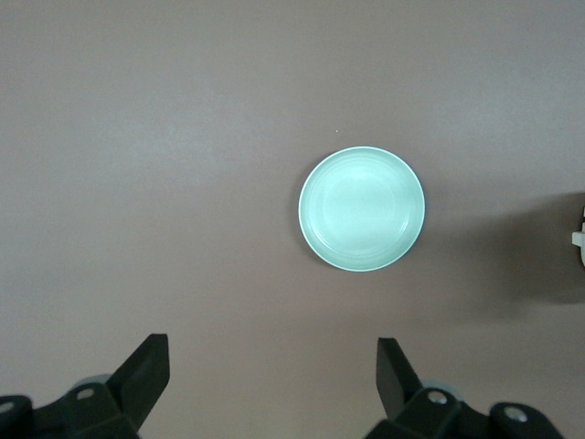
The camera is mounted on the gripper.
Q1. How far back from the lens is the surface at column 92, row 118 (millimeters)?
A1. 544 millimeters

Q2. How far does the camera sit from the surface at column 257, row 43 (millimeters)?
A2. 519 millimeters

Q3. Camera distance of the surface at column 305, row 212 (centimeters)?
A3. 54.0 centimeters

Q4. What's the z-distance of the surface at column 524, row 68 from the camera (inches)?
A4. 19.9 inches

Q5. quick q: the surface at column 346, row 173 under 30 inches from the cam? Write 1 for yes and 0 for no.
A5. 1

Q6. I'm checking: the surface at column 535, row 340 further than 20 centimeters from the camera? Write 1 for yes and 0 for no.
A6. 1

